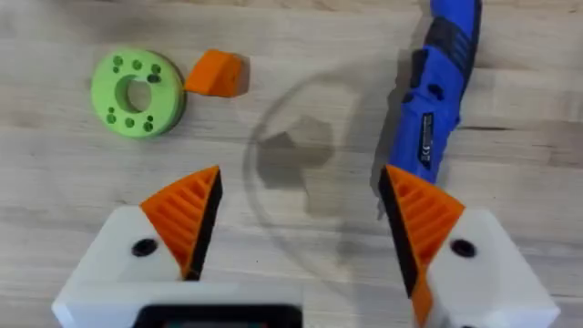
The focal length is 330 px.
Input: How wide does the green disc measure?
Output: About 0.091 m.
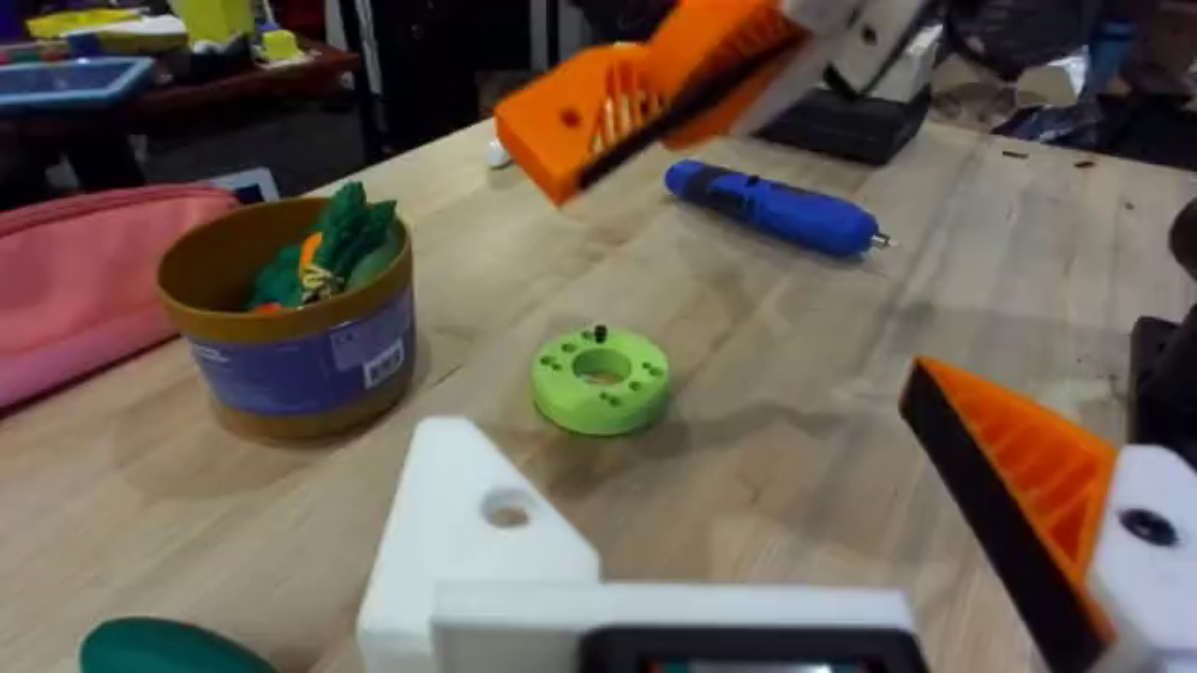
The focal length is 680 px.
Input: How wide does the bright green round disc measure?
Output: About 0.084 m.
